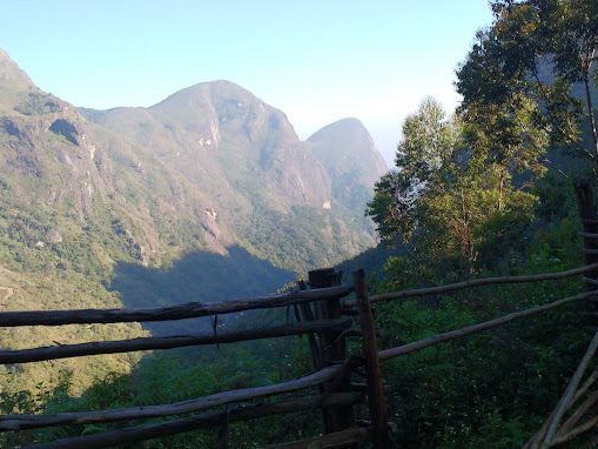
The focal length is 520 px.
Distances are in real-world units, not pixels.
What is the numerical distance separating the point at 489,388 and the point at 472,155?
1760 centimetres

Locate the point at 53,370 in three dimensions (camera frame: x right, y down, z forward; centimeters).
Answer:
(-2857, 1703, 6000)

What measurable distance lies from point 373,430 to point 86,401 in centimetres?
502

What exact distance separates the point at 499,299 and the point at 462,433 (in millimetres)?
3715

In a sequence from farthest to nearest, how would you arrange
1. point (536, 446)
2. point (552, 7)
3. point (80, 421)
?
1. point (552, 7)
2. point (536, 446)
3. point (80, 421)

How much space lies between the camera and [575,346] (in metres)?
5.43

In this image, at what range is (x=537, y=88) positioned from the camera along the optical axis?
61.1 ft

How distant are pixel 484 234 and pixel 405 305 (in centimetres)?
1373

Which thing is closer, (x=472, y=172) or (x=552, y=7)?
(x=552, y=7)

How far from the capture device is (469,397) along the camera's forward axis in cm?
496

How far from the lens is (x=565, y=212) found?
21028mm

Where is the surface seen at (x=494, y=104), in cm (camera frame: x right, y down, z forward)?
(733, -452, 1938)

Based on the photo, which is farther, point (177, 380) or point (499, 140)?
point (499, 140)

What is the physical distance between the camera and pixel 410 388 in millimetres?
5353

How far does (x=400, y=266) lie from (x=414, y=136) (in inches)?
238

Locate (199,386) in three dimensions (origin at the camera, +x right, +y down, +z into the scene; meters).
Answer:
(-1.23, 2.00, 6.37)

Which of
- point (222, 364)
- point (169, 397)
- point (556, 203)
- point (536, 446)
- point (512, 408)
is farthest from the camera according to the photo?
point (556, 203)

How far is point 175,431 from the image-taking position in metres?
3.19

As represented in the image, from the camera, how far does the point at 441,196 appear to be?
72.4ft

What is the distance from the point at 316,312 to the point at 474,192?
63.3 ft

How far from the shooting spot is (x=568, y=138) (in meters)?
18.5

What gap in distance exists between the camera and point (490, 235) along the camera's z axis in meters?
19.7

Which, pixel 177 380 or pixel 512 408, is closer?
pixel 512 408
